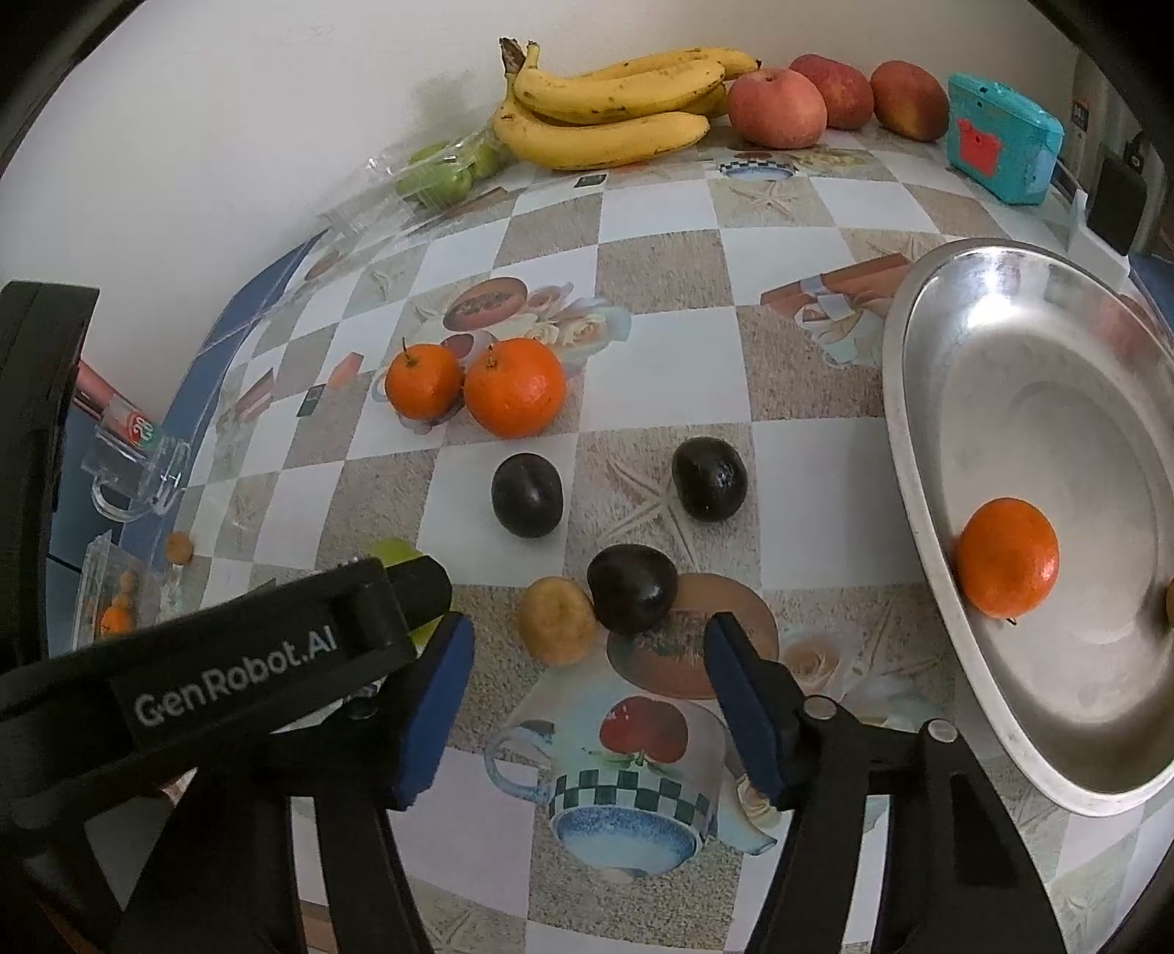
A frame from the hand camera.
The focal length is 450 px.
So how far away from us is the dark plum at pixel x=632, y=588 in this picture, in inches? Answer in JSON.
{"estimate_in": 5}
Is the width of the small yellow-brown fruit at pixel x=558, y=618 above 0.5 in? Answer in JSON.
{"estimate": true}
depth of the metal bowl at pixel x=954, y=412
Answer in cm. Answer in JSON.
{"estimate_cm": 13}
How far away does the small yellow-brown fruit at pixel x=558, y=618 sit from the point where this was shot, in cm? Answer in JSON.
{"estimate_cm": 13}
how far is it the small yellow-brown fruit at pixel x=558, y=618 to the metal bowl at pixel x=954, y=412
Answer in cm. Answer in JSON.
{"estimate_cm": 16}
